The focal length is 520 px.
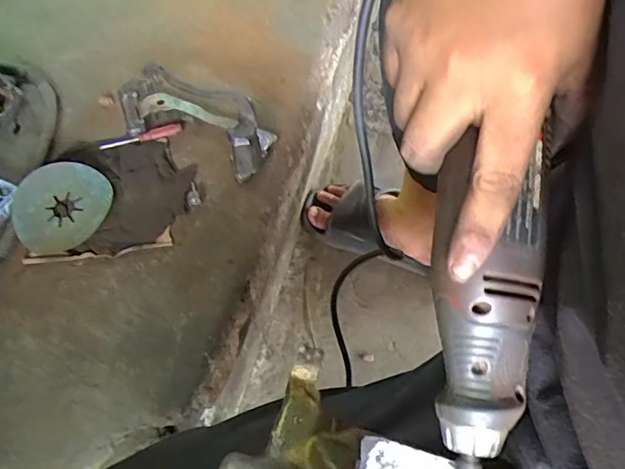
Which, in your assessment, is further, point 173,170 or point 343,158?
point 343,158

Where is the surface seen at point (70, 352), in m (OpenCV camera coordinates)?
(-0.236, 0.115, 0.509)

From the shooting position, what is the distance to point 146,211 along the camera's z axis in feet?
1.883

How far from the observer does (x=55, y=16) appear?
0.847m

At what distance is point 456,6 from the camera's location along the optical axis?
0.200 metres

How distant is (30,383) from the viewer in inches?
19.23

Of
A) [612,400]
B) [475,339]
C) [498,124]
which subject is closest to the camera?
[612,400]

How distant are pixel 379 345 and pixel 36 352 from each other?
16.85 inches

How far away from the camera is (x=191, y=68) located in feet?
2.298

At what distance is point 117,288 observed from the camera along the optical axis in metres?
0.543

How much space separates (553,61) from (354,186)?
634 mm

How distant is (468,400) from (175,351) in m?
0.342

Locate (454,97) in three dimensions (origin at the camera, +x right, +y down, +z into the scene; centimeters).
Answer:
(5.7, -5.4, 20.7)

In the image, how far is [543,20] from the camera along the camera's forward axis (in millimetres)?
190

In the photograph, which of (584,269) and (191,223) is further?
(191,223)

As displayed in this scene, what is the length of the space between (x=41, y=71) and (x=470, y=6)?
27.74 inches

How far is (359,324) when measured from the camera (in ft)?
2.463

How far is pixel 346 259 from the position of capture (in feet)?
2.576

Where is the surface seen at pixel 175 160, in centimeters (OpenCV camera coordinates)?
(-16.5, -8.9, 62.9)

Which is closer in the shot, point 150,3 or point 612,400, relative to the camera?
point 612,400

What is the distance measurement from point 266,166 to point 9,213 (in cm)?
29.5

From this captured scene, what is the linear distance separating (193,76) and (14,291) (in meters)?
0.345

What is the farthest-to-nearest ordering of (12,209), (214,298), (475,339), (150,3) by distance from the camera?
(150,3)
(12,209)
(214,298)
(475,339)
